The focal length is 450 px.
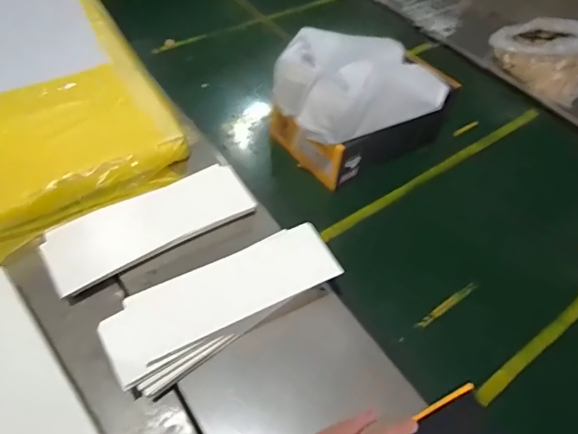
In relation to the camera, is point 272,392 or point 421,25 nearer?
point 272,392

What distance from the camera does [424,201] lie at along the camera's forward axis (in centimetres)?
87.9

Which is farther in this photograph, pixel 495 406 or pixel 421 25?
pixel 421 25

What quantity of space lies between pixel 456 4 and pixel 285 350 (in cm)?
122.0

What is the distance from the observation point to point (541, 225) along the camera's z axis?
30.33 inches

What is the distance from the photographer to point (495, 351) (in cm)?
74.6

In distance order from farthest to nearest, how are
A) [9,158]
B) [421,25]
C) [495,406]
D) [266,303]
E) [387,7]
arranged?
[387,7] → [421,25] → [9,158] → [495,406] → [266,303]

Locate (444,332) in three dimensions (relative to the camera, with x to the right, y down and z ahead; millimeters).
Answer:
(274, 202, 804)

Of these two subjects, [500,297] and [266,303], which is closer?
[266,303]

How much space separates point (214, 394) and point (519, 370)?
0.470m

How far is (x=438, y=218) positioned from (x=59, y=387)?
0.680 m

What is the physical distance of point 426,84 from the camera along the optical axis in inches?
33.73

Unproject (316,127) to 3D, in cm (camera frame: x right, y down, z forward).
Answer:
(4.9, -16.0, 79.6)

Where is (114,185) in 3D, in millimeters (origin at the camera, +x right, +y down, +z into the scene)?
(-315, -58, 809)

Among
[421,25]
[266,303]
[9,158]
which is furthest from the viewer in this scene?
[421,25]

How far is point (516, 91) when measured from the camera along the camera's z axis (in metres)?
1.296

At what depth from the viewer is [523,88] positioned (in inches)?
46.76

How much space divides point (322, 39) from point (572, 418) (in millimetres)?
703

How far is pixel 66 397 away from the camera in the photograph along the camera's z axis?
0.578 meters

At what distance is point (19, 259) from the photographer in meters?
0.724

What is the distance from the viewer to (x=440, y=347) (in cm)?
79.5

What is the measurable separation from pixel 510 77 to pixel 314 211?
707mm

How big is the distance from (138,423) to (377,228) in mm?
538
